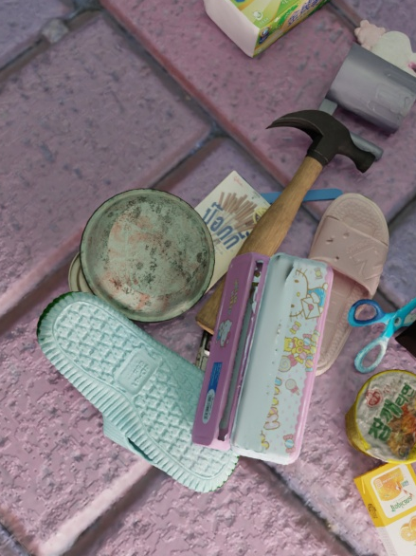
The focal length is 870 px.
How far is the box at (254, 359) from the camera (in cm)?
91.8
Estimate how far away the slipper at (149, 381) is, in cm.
96.3
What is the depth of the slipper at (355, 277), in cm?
104.6
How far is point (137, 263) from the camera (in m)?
0.966
